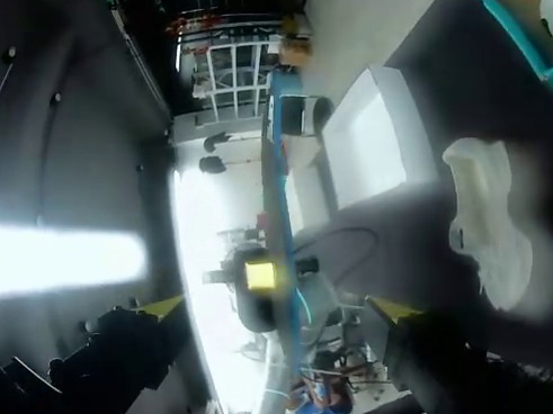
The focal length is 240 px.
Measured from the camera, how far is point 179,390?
3.98m

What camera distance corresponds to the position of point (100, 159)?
2.82m

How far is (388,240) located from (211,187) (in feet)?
14.61

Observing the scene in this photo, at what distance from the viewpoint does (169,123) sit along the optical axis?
4.82 m

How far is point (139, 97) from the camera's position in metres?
3.51

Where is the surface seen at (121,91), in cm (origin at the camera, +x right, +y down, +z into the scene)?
(-253.9, -190.4, 293.9)

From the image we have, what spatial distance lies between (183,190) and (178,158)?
0.74 m

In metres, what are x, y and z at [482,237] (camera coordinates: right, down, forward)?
(0.280, 0.039, 0.231)

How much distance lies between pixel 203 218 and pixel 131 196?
155.6 centimetres

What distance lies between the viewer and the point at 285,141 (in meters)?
4.85

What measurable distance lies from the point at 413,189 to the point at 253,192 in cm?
432.7

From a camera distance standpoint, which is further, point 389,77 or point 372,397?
point 372,397

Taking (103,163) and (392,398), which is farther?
(103,163)

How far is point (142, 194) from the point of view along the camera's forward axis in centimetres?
452.7

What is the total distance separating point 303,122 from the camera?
5.593 ft

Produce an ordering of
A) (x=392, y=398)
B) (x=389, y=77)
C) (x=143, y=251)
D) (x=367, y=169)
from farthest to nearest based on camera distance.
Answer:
(x=143, y=251)
(x=392, y=398)
(x=367, y=169)
(x=389, y=77)

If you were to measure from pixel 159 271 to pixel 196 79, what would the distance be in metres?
3.94

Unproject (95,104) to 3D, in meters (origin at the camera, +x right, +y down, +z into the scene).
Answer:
(-2.568, -1.481, 2.402)

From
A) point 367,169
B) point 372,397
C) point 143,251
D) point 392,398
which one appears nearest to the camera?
point 367,169

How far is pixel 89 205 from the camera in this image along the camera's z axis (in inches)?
100.21

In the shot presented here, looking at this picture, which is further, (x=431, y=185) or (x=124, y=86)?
(x=124, y=86)

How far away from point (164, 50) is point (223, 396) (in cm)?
774.2

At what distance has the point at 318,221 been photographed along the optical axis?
3.775 ft
